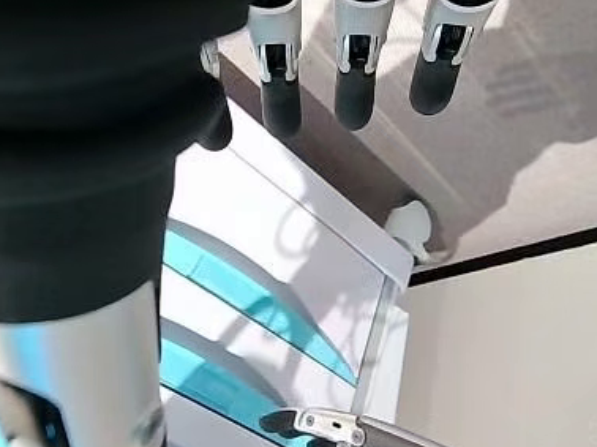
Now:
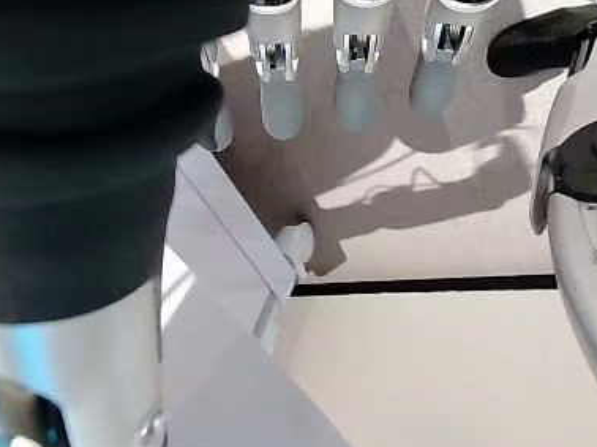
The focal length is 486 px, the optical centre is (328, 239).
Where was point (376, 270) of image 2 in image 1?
[504, 238]
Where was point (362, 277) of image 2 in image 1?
[489, 248]
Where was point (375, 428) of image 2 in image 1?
[524, 406]
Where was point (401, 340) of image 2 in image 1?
[543, 307]
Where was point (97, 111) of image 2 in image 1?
on the gripper
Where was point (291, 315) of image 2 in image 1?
[422, 300]
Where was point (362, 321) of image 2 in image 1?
[497, 294]
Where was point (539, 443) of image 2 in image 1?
out of view
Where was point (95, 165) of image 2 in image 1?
on the gripper
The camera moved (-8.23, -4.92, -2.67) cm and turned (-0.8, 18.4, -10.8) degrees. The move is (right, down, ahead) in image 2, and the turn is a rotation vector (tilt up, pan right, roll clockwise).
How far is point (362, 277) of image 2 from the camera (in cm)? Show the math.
In image 1: (489, 248)
Lens distortion: small
Without the rotation = (489, 248) rotated by (0.8, -18.4, 10.8) degrees = (325, 255)
Disparity in x = 325 - 362 = -37 px
Pixels from centre = 325 - 328 = -3 px
Depth = (focal length * move right - pixels from centre * move ahead) / disparity = (486 * (-8.23) - (-3) * (-2.67)) / (-37) = (-3999.78 - 8.01) / (-37) = -4007.79 / (-37) = 108.3 cm
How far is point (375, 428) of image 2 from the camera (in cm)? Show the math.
In image 1: (524, 406)
Lens distortion: small
Without the rotation = (524, 406) rotated by (0.8, -18.4, 10.8) degrees = (328, 406)
Disparity in x = 328 - 375 = -47 px
Pixels from centre = 328 - 328 = 0 px
Depth = (focal length * move right - pixels from centre * move ahead) / disparity = (486 * (-8.23) - 0 * (-2.67)) / (-47) = (-3999.78 - 0) / (-47) = -3999.78 / (-47) = 85.1 cm
